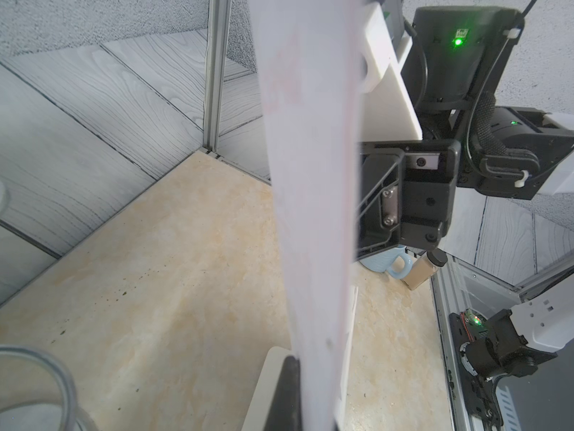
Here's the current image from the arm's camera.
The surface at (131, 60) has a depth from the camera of 15.5 in.
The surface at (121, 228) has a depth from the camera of 17.3 in.
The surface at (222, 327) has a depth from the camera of 15.0 in.
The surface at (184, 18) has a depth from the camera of 18.2 in.
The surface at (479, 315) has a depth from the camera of 22.7 in.
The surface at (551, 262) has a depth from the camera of 25.0 in.
